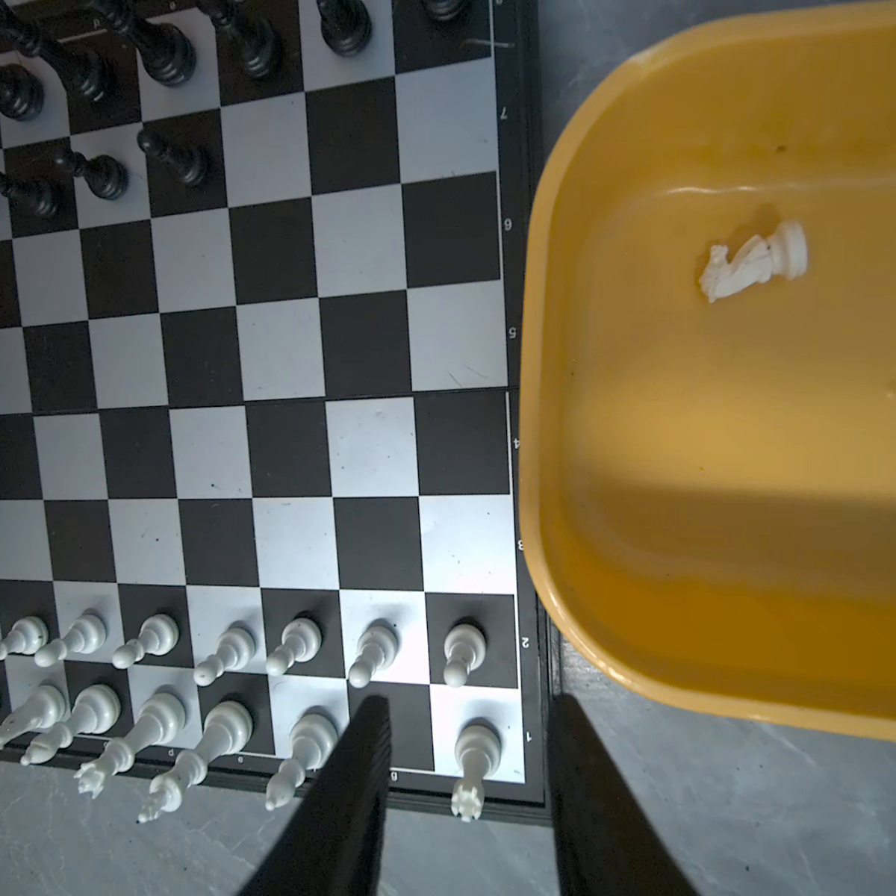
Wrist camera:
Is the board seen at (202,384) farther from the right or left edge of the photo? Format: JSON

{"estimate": "right"}

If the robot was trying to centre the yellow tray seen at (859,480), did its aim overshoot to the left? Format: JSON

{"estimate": "yes"}

